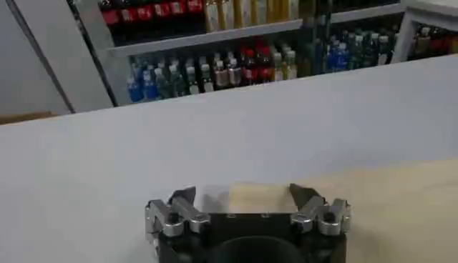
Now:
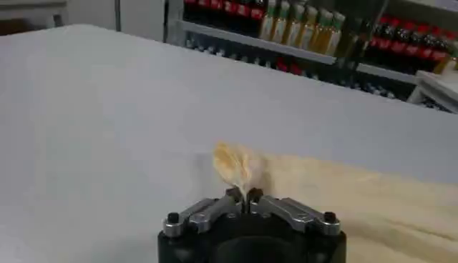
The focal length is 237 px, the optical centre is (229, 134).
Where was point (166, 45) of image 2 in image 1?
[86, 115]
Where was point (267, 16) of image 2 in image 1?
[208, 3]
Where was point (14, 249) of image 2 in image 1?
out of view
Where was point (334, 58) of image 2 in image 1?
[301, 20]
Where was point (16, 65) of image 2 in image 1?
out of view
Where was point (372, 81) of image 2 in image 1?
[348, 27]
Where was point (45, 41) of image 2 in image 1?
out of view
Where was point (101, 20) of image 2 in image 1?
[32, 77]
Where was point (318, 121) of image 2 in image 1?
[368, 174]
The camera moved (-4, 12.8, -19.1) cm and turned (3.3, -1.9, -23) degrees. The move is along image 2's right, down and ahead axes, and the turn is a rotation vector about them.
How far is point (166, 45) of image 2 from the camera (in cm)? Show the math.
Same point in image 1: (86, 115)
Lens distortion: small
With the camera's turn undone = (86, 115) rotated by (-3.3, 1.9, 23) degrees = (113, 77)
Parallax in x = 113 − 166 = -53 px
Pixels from centre = 113 − 229 = -116 px
Depth = (focal length × move right − pixels from centre × move ahead) / parallax = (237 × (-4) − (-116) × (-19.1)) / (-53) = (-948 − 2215.6) / (-53) = -3163.6 / (-53) = 59.7 cm
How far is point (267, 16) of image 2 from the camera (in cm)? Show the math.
Same point in image 1: (208, 3)
Lens distortion: small
With the camera's turn undone = (208, 3) rotated by (-3.3, 1.9, 23) degrees = (265, 23)
Parallax in y = 23 − 16 = 7 px, too small to triangulate
Depth ≈ 123.8 cm
